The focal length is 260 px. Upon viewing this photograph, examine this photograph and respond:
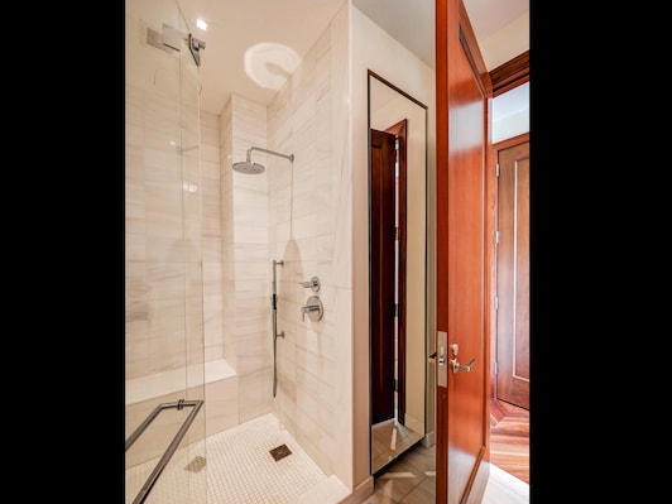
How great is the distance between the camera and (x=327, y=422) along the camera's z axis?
1.40 metres

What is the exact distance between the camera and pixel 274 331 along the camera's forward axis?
1.98m

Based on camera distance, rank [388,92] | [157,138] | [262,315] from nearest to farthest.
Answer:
[157,138] < [388,92] < [262,315]

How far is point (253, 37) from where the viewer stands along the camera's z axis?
1.58 m

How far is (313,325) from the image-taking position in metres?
1.57

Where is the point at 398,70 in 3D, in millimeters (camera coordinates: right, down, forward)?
(354, -1035, 1602)

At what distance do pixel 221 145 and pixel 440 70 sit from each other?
1964mm

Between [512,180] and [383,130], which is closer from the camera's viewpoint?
[383,130]

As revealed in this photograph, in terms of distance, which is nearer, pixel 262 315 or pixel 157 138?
pixel 157 138

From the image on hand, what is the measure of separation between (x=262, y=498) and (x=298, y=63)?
2.57m

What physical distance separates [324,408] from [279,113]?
81.7 inches

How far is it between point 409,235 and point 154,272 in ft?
4.47

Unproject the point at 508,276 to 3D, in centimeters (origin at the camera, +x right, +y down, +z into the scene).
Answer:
(153, 23, 236)

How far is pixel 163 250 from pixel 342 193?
84cm

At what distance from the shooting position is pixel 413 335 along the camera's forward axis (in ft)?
5.34

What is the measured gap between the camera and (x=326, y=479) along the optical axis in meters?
1.29

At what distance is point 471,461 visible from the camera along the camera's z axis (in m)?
1.14

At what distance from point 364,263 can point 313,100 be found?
1.04 meters

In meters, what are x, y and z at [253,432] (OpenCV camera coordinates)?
(-0.63, 1.37, 1.82)

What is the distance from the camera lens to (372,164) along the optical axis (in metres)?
1.50

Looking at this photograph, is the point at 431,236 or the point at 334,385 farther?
the point at 431,236

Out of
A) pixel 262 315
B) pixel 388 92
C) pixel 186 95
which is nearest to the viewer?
pixel 186 95

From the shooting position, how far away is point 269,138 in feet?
7.11
